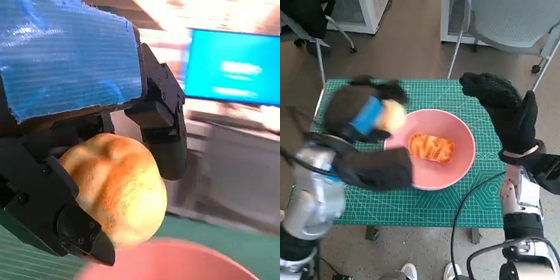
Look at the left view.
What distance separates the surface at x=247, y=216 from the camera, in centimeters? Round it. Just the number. 95
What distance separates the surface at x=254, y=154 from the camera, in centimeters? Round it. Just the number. 87
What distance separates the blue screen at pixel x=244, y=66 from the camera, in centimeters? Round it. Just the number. 109
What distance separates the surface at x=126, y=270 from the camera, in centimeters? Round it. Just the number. 24
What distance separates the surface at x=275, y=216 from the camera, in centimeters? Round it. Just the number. 90
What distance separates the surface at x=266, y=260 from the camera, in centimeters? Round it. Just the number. 39
